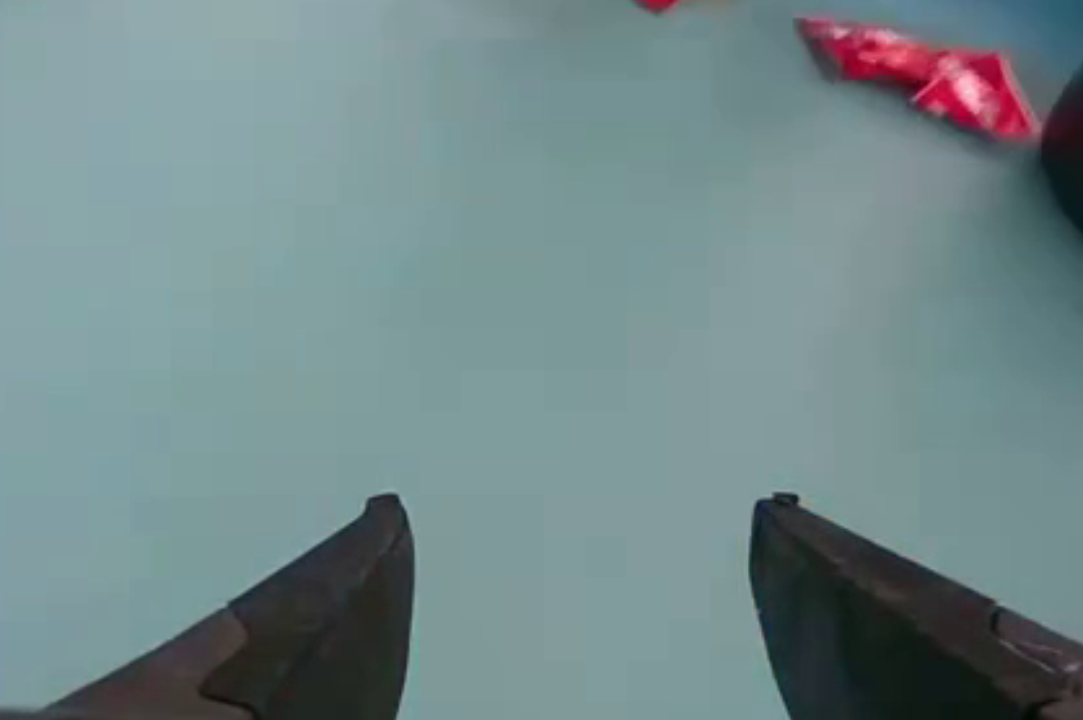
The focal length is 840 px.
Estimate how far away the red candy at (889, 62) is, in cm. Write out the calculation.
Real size ≈ 13.4 cm
Edges: (802, 35), (1027, 105)
Apparent size = √((1027 − 802)² + (105 − 35)²) = 236 px
Depth = focal length × real size ÷ apparent size = 840 × 13.4 ÷ 236 = 47.7 cm
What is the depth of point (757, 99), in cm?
44.6
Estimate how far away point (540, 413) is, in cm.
30.8
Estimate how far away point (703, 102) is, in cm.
43.5
